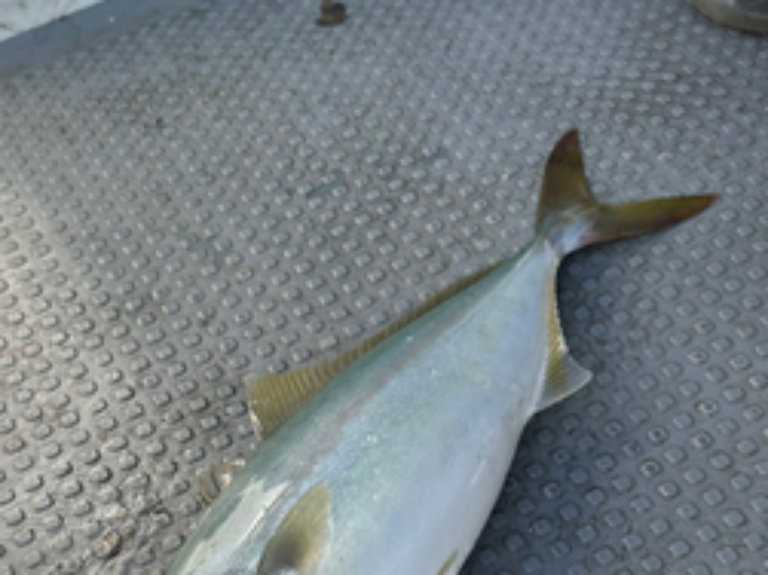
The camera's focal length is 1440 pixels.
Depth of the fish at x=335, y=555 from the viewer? 64.1 cm
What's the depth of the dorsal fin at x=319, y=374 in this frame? 73.6 cm
